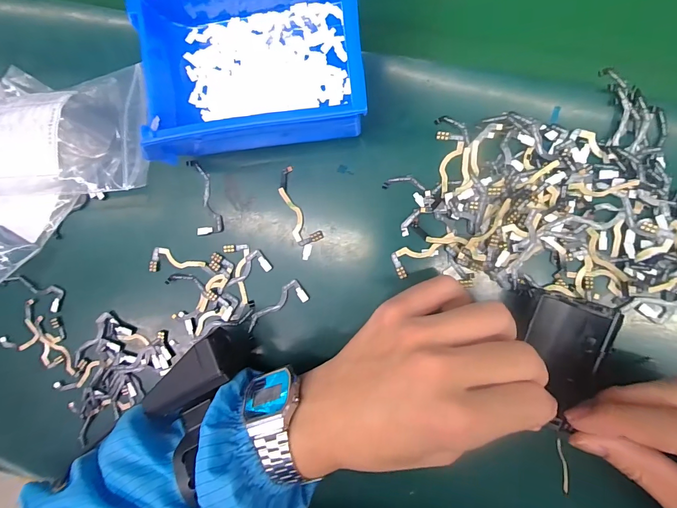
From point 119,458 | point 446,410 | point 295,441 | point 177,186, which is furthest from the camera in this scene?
point 177,186

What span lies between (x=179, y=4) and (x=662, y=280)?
0.350 meters

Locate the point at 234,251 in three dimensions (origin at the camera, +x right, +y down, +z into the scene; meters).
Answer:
(-0.073, -0.002, 0.257)

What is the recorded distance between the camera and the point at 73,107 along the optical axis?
26.1 centimetres

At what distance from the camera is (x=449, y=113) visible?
232 millimetres

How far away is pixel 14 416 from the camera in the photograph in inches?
25.79

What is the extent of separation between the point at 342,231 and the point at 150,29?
6.87 inches

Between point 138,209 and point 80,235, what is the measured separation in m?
0.054

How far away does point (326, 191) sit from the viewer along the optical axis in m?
0.247

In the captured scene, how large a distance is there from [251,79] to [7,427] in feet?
2.612

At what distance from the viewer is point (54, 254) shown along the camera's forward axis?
0.277 metres

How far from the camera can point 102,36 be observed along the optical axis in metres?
0.265

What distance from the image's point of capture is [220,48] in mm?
248

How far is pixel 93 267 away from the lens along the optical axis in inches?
11.02

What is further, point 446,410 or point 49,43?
point 49,43

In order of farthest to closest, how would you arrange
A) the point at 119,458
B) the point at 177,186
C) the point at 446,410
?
the point at 177,186
the point at 119,458
the point at 446,410

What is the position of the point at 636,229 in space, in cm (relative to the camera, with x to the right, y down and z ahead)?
(17.8, -1.5, 21.8)

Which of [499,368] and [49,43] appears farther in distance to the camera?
[49,43]

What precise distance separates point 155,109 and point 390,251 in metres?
0.174

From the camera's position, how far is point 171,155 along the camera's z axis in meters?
0.240

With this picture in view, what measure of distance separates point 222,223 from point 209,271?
1.40 inches

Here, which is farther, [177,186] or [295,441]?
[177,186]

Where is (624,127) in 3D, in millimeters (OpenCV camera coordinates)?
(167, -74, 213)
